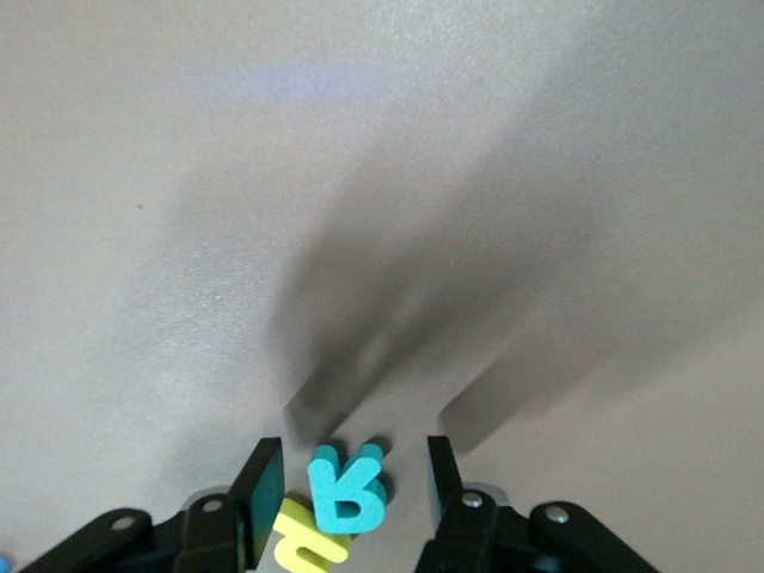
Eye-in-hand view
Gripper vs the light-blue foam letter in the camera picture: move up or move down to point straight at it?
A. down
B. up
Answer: A. down
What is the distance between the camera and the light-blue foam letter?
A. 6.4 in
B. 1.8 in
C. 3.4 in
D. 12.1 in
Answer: A. 6.4 in
